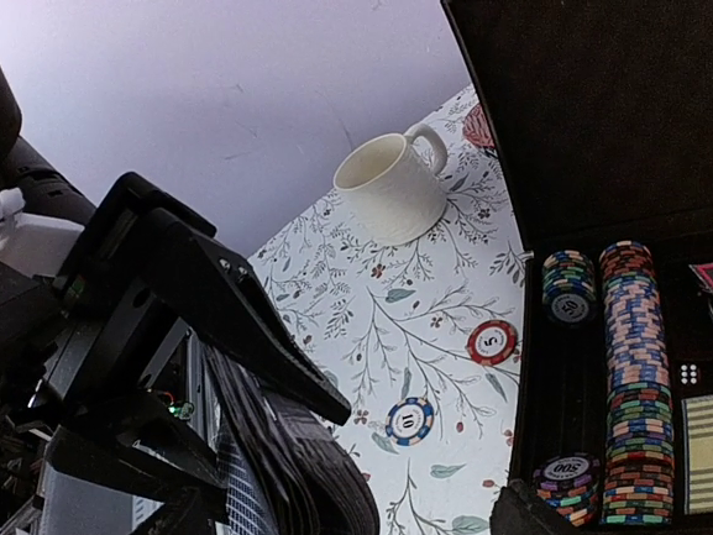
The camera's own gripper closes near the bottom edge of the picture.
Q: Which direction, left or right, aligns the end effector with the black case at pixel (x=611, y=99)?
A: right
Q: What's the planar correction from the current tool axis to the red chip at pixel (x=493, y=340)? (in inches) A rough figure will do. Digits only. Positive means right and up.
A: (4, -3)
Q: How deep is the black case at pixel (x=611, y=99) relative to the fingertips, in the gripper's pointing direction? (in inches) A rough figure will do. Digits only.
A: 8
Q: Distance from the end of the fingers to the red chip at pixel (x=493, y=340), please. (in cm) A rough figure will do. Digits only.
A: 25
